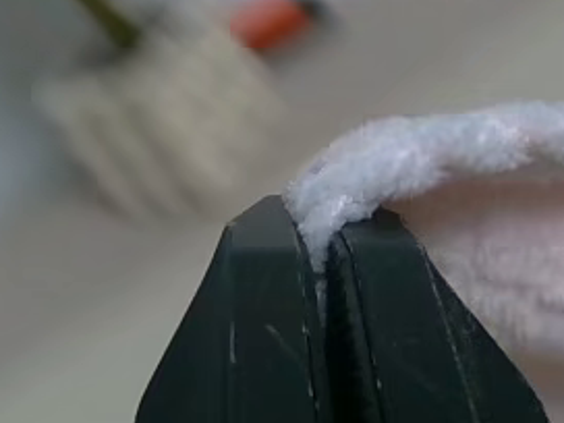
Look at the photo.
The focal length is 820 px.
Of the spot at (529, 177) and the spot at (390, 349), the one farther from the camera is the spot at (529, 177).
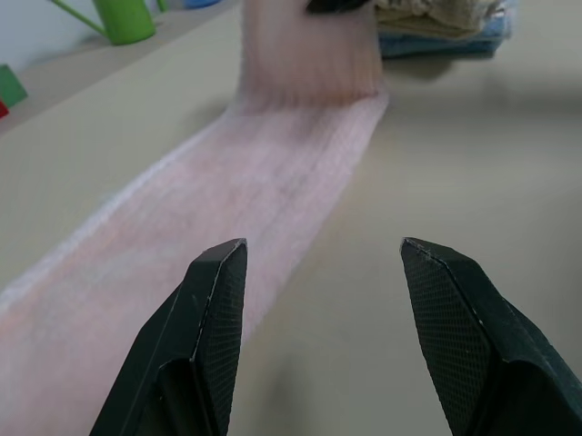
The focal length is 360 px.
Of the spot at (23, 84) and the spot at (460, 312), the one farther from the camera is the spot at (23, 84).
